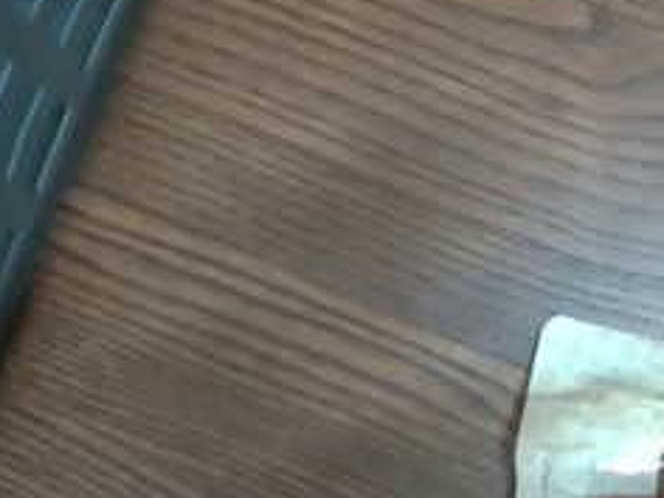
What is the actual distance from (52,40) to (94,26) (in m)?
0.027

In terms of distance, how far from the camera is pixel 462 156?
0.300m

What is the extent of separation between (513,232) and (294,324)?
7.7 cm

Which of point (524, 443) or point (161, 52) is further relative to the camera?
point (161, 52)

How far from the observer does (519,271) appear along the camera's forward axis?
293 mm

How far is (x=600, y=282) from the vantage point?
28.9 centimetres

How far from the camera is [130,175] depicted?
0.314 meters

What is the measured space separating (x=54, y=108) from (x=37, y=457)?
11.2 centimetres

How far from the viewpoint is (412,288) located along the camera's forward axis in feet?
0.974

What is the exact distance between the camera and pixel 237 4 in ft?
1.036

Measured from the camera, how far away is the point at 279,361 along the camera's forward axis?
30.0 cm

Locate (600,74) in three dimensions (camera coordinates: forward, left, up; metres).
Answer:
(0.296, -0.090, 0.059)

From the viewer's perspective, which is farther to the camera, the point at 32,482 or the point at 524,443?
the point at 32,482

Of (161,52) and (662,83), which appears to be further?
(161,52)

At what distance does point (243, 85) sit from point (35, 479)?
0.142 metres

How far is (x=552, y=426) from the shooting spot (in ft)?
0.908

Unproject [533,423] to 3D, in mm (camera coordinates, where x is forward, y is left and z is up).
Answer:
(281, -63, -55)

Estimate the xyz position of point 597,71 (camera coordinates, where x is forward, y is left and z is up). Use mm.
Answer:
(297, -89, 60)

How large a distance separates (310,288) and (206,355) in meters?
0.039

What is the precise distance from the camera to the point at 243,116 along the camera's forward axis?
0.311 m

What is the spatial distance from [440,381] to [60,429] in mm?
121
